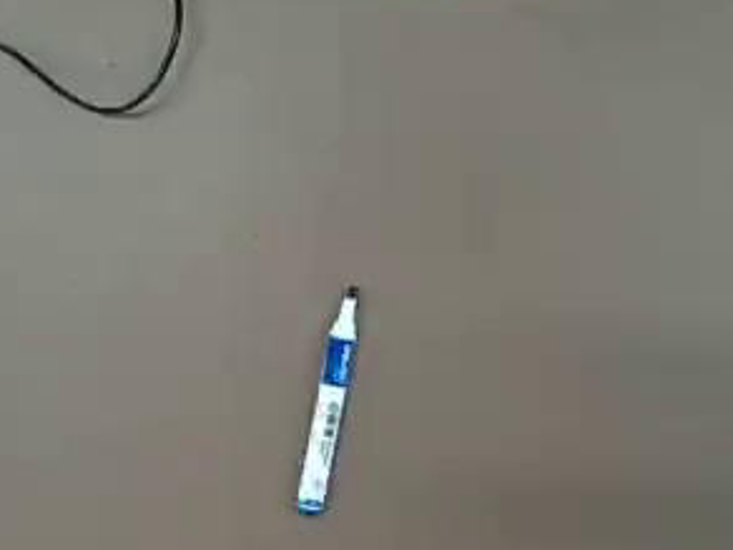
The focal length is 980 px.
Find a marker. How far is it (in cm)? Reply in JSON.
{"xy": [330, 403], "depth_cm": 56.8}
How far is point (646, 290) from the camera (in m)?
0.56
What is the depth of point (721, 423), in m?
0.57
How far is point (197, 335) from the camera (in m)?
0.58
